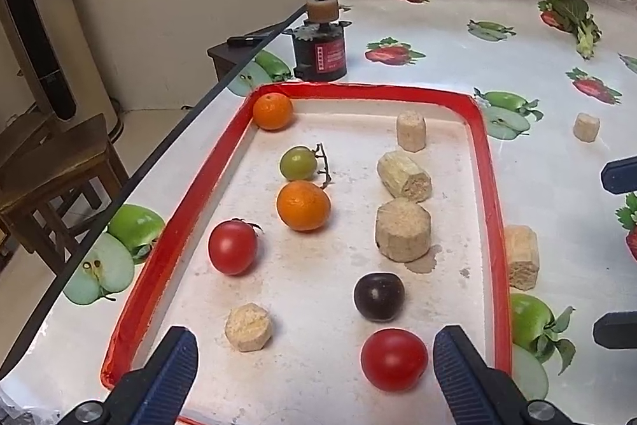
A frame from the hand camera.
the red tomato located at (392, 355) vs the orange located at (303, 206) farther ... the orange
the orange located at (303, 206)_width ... 3 centimetres
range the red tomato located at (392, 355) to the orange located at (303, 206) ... 11 centimetres
